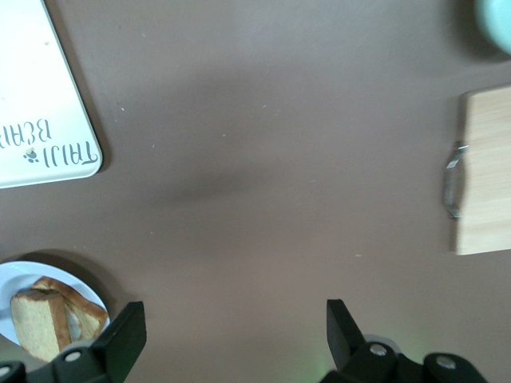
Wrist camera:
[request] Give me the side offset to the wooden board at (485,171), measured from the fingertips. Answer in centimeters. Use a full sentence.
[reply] Measured sideways from the fingers, the position of the wooden board at (485,171) is 31.1cm to the right.
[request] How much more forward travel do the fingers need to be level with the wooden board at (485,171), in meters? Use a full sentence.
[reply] In the pointing direction, the distance still to close between the jaws and the wooden board at (485,171) is 0.240m.
